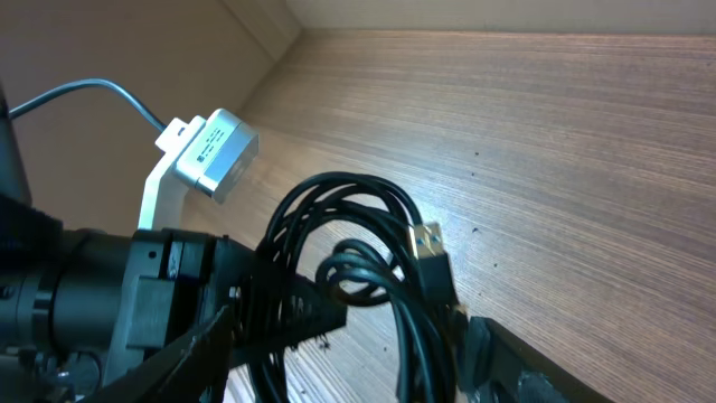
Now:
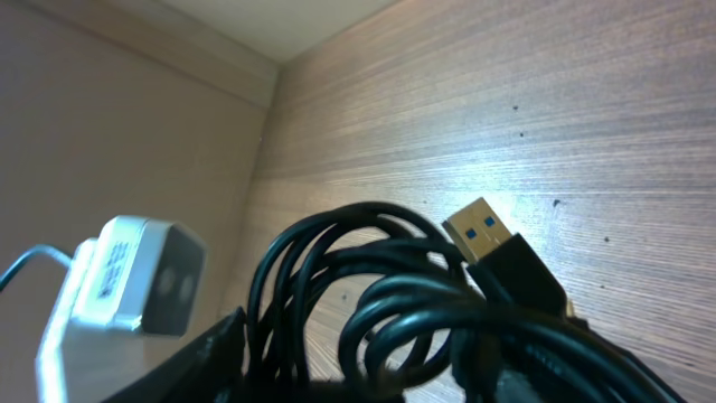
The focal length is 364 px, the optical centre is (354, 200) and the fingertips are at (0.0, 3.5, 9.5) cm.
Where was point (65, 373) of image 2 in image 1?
[157, 197]
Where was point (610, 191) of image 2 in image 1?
[511, 235]
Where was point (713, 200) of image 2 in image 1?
[563, 261]
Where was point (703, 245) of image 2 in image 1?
[546, 286]
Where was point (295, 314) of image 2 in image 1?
[306, 226]
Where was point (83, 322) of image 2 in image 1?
[180, 171]
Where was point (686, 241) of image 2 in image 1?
[538, 281]
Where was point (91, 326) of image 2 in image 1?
[184, 176]
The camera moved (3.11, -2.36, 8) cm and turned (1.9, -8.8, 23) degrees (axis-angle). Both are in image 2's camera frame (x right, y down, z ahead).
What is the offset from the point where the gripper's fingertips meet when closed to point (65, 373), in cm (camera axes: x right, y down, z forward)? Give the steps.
Same point in image 1: (157, 197)
Lens distortion: small
Without the rotation = (157, 197) rotated by (-1.9, 8.8, -23) degrees = (238, 270)
Parallax in x = 238 - 65 = 173 px
Pixels from centre = 238 - 354 = -116 px
Depth = (focal length * move right - pixels from centre * move ahead) / parallax = (364 * 3.11 - (-116) * 8) / 173 = (1132.04 - (-928)) / 173 = 2060.04 / 173 = 11.9 cm
Right of the camera ~ -9.6 cm
Down from the camera ~ 5.7 cm
From the fingertips = (right, down, depth) - fingertips = (-9.6, 5.7, 11.9) - (0.0, 3.5, 9.5) = (-9.6, 2.2, 2.4) cm
If I closed now, would that point be between the fingertips? no
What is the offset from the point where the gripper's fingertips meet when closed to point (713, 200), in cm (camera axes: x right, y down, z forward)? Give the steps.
Same point in image 1: (563, 261)
Lens distortion: small
Without the rotation = (563, 261) rotated by (-1.9, 8.8, -23) degrees = (656, 172)
Parallax in x = 656 - 713 = -57 px
Pixels from centre = 656 - 354 = 302 px
Depth = (focal length * move right - pixels from centre * move ahead) / parallax = (364 * 3.11 - 302 * 8) / (-57) = (1132.04 - 2416) / (-57) = -1283.96 / (-57) = 22.5 cm
Right of the camera ~ 22.5 cm
Down from the camera ~ 0.0 cm
From the fingertips = (right, down, depth) - fingertips = (22.5, 0.0, 22.5) - (0.0, 3.5, 9.5) = (22.5, -3.5, 13.0) cm
If I closed now, would that point be between the fingertips? no
